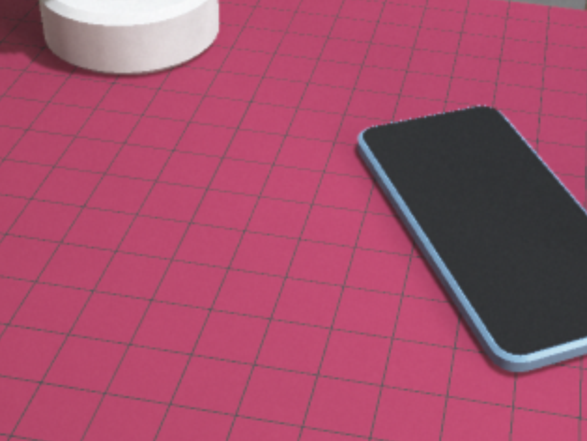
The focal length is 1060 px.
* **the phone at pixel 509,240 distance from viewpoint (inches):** 17.0
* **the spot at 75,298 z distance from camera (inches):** 16.6
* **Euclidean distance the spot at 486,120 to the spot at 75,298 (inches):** 8.1
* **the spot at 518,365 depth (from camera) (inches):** 15.1
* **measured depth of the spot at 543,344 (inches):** 15.2
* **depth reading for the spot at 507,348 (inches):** 15.2
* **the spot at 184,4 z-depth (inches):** 20.9
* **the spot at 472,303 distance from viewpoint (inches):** 15.9
